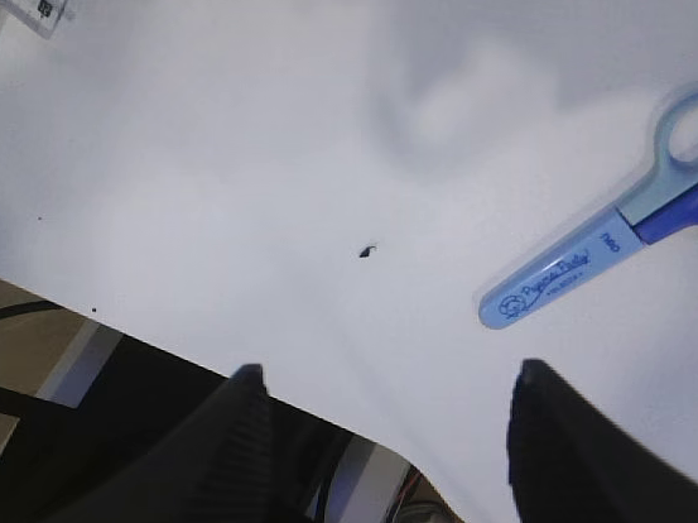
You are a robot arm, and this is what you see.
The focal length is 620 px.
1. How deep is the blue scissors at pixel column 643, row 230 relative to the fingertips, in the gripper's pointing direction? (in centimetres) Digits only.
10.3
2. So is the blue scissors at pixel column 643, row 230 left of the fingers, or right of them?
right
